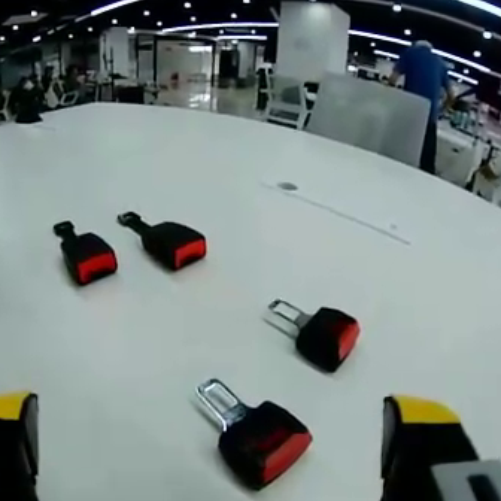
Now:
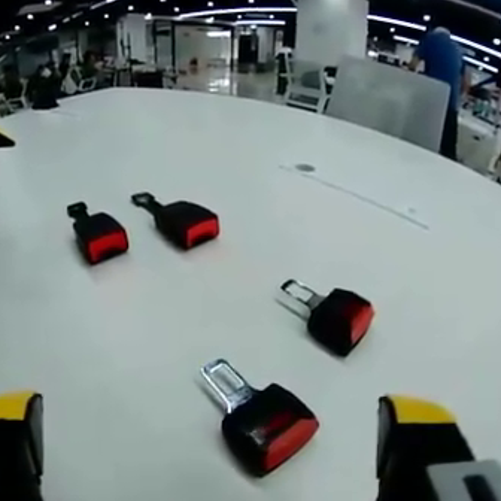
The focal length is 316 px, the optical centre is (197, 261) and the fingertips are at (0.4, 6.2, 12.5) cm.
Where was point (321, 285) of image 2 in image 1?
[307, 304]
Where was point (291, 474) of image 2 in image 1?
[287, 487]
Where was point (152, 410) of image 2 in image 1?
[148, 429]
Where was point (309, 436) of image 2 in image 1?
[303, 449]
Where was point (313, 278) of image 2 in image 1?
[299, 295]
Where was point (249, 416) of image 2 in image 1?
[245, 433]
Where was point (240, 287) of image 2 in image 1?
[229, 306]
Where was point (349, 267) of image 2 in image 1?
[334, 284]
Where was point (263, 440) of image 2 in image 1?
[259, 455]
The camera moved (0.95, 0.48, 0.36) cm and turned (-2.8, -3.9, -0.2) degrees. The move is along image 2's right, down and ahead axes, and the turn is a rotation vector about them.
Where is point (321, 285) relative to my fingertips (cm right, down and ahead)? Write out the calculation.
In image 1: (307, 304)
Lens distortion: too large to triangulate
Depth by eye: about 29.9 cm
Right of the camera: about 12.4 cm
Down from the camera: about 2.4 cm
Offset = (right, down, depth) - fingertips = (12.4, 2.4, 29.9) - (0.4, 6.2, 12.5) = (12.0, -3.8, 17.4) cm
Between the fingers? no
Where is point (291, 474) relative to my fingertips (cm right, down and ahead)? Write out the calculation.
In image 1: (287, 487)
Lens distortion: large, but it mostly cancels out here
With the camera's turn undone = (287, 487) rotated by (2.8, 3.9, 0.2) degrees = (307, 469)
Disparity in x = 307 - 291 = 16 px
Pixels from centre = 307 - 197 = 110 px
Depth = (focal length * move right - pixels from centre * move ahead) / disparity = (316 * 0.95 - 110 * 0.36) / 16 = (300.2 - 39.6) / 16 = 260.6 / 16 = 16.3 cm
Right of the camera: about 6.0 cm
Down from the camera: about 13.8 cm
Offset = (right, down, depth) - fingertips = (6.0, 13.8, 16.3) - (0.4, 6.2, 12.5) = (5.6, 7.6, 3.8) cm
Between the fingers? no
